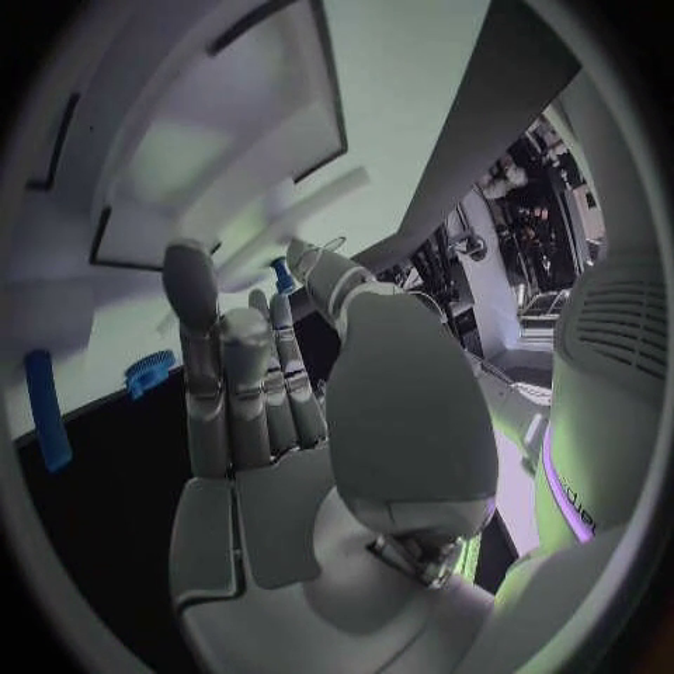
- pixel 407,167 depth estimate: 10.4 centimetres.
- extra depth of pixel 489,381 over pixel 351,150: 31.5 centimetres.
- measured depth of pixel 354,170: 8.7 centimetres.
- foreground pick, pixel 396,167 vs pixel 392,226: Pixel 396,167.
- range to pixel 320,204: 9.5 centimetres.
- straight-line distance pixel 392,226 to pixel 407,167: 11.6 centimetres.
